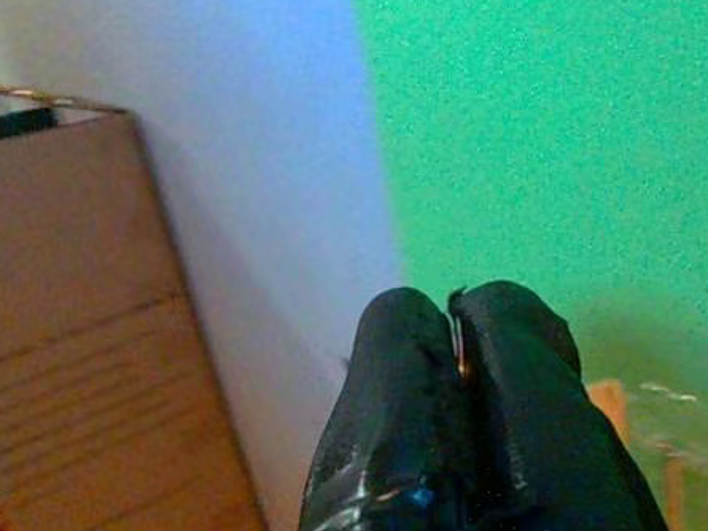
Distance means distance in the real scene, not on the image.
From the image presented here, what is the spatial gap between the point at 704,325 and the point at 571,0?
0.235 ft

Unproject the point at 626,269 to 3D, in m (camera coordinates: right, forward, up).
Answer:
(0.059, 0.137, -0.001)

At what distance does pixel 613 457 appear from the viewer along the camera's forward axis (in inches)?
2.51

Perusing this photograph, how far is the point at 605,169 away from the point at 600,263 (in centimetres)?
2.2

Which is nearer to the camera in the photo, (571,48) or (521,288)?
(521,288)

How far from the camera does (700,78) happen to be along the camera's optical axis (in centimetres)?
11.1

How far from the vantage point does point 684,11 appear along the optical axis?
110mm

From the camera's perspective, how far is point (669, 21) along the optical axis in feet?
0.372

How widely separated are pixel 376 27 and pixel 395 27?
1.1 centimetres

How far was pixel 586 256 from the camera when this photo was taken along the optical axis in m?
0.147

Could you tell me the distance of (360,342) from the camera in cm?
8.1

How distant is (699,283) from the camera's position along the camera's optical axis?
122 mm

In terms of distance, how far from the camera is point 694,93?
0.370 ft

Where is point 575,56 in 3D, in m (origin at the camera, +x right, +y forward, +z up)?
(0.047, 0.134, 0.045)

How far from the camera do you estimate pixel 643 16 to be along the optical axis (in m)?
0.117

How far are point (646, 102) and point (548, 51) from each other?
0.028 m

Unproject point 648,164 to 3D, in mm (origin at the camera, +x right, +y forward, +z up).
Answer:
(59, 126, 20)

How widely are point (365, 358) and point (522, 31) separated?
0.102 m

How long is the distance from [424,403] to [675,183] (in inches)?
3.34
